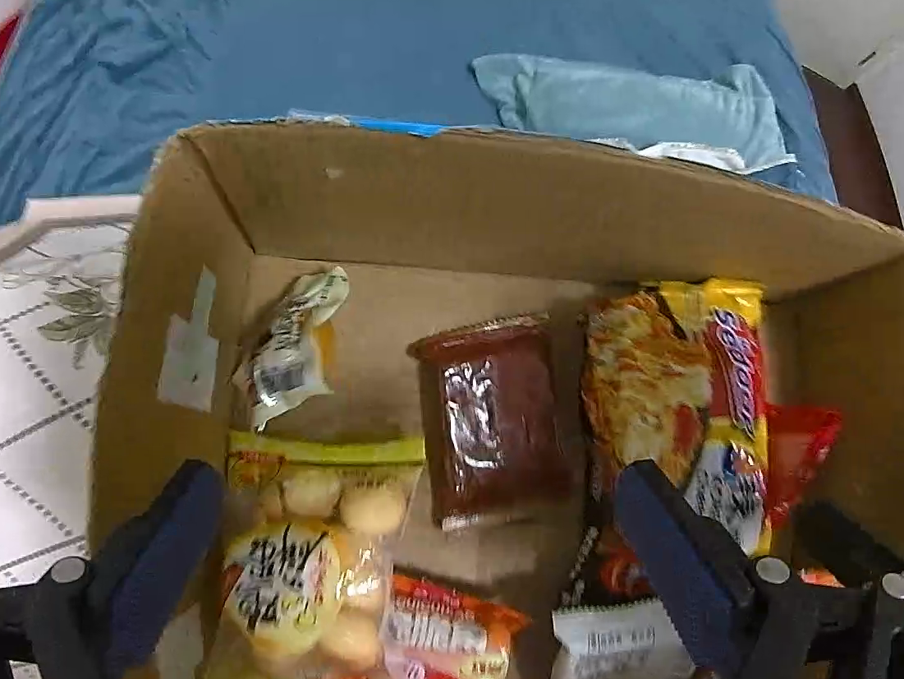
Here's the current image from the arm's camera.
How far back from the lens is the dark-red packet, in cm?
21.9 cm

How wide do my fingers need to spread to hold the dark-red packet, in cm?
6.5 cm

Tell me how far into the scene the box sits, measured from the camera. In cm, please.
16.9 cm

